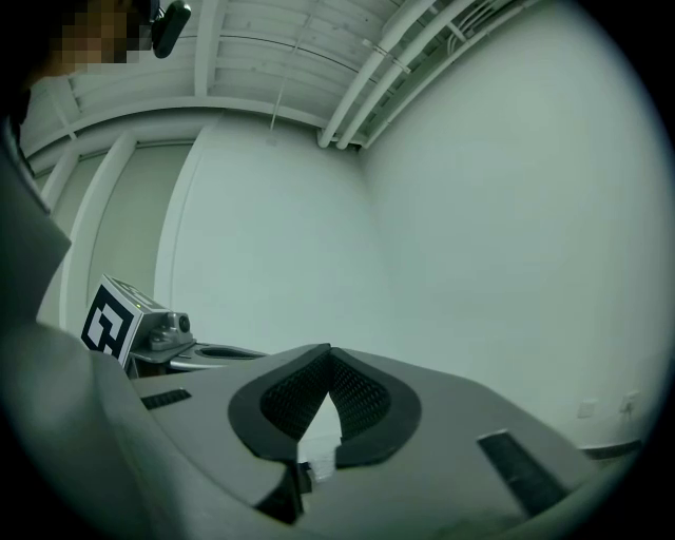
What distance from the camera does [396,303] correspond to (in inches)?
44.40

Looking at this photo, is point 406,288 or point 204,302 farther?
point 406,288

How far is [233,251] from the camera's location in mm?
718

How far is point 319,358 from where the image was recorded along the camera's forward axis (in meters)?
0.10

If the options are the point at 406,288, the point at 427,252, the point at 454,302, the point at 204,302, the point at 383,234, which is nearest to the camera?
the point at 204,302

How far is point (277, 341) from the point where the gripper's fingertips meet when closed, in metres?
0.74

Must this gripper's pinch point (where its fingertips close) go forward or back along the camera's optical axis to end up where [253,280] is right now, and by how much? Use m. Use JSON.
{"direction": "forward", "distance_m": 0.630}

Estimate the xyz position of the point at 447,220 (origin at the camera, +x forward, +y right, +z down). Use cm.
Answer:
(77.5, 62.6, -26.8)

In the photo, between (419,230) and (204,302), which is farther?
(419,230)

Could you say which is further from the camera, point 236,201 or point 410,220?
point 410,220

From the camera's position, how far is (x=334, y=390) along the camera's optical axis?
0.09 meters

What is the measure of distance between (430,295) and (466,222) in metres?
0.47

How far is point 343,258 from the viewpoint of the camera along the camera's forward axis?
1025mm

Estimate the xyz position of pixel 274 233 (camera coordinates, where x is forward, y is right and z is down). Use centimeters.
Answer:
(84.7, -34.5, -19.5)

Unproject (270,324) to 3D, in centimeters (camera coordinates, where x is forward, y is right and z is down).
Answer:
(72.5, -32.3, 27.3)

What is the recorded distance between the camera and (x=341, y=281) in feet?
3.21

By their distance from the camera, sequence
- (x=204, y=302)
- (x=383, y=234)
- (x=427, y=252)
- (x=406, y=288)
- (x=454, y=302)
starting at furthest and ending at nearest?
(x=383, y=234) > (x=406, y=288) > (x=427, y=252) > (x=454, y=302) > (x=204, y=302)

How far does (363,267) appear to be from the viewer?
1.09 meters

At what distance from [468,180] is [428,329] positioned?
89.0cm

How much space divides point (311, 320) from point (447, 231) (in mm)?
902

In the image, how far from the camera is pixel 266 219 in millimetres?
839

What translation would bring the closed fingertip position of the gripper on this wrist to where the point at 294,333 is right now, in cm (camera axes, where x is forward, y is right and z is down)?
(66.4, -20.7, 28.2)

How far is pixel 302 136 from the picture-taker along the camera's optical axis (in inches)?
44.72

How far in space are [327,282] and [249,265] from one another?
43.8 centimetres

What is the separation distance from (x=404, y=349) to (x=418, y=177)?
1210 millimetres

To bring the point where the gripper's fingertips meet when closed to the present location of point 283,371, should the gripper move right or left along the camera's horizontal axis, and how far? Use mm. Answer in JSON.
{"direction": "left", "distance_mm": 21}

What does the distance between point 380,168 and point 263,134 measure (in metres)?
0.99
